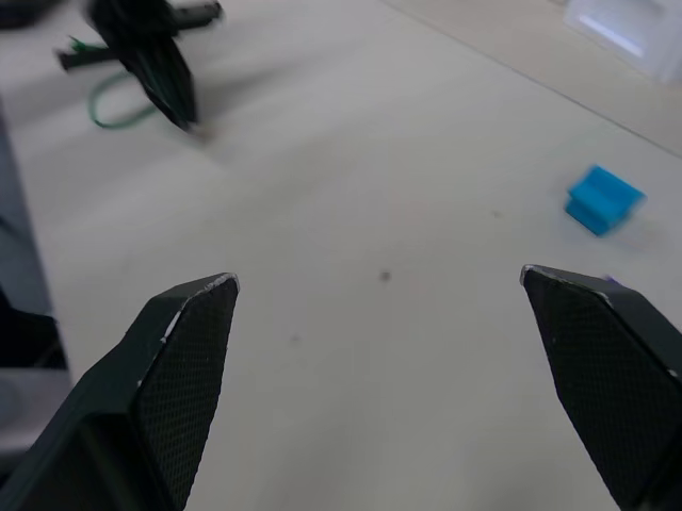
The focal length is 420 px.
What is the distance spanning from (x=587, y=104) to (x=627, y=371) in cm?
37.8

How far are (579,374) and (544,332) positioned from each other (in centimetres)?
1.6

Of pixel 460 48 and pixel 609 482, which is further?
pixel 460 48

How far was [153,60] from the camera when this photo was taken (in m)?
0.306

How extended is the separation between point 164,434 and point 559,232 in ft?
0.866

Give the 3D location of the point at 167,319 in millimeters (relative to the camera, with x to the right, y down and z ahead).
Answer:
(-29, 11, 69)

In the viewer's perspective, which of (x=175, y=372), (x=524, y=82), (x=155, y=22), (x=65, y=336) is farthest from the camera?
(x=524, y=82)

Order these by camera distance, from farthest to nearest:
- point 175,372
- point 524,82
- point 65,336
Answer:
point 524,82
point 65,336
point 175,372

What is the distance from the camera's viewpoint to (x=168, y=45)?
31.3 centimetres

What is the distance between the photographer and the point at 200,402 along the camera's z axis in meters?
0.076

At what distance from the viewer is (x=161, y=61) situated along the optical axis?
30.8cm

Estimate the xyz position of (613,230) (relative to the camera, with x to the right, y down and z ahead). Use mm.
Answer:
(173, -14, 263)

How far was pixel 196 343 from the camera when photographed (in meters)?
0.075

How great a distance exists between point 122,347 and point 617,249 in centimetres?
27.8

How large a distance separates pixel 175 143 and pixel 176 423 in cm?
32.6

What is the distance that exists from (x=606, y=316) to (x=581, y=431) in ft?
0.083

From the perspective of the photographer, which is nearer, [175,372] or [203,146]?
[175,372]

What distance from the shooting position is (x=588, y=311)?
2.97 inches

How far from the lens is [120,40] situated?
30.2 cm

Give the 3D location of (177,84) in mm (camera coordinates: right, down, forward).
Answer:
(-123, -126, 313)

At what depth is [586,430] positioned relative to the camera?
7.8 cm

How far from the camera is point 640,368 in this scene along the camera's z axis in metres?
0.063

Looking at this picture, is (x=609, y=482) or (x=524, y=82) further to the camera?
(x=524, y=82)
